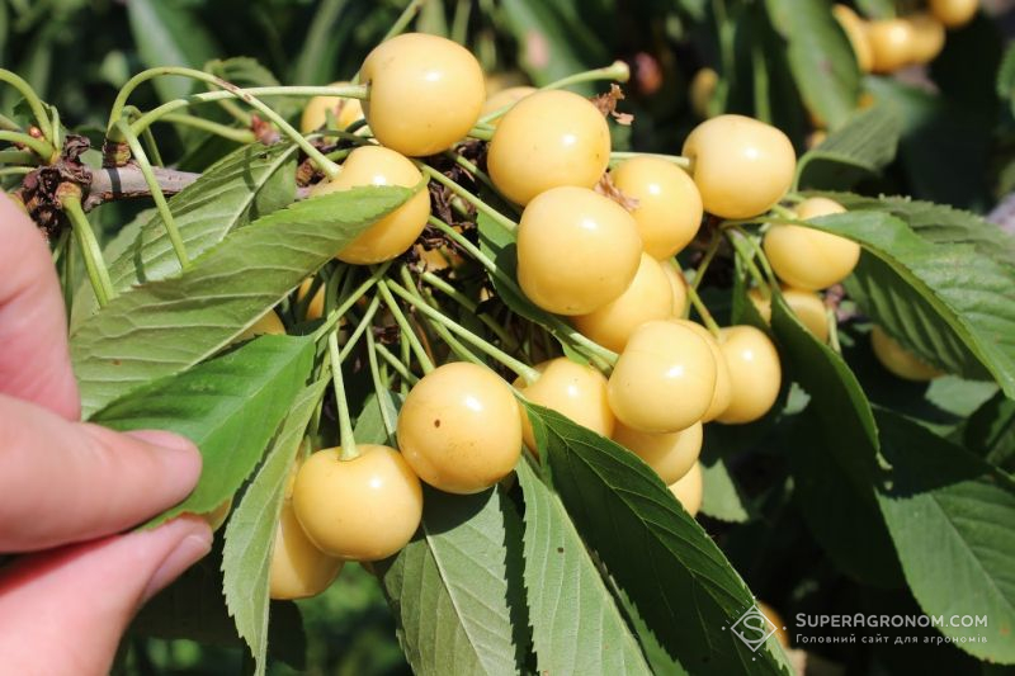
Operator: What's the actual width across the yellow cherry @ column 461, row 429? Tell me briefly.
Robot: roughly 0.021 meters
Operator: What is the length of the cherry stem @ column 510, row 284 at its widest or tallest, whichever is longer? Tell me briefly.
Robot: Maybe 0.040 meters.
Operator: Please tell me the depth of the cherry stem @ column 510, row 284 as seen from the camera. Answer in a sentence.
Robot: That's 0.252 meters.
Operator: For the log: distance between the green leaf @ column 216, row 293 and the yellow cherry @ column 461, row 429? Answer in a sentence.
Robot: It's about 0.043 meters.
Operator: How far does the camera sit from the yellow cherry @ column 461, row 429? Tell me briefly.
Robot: Close to 0.233 meters.
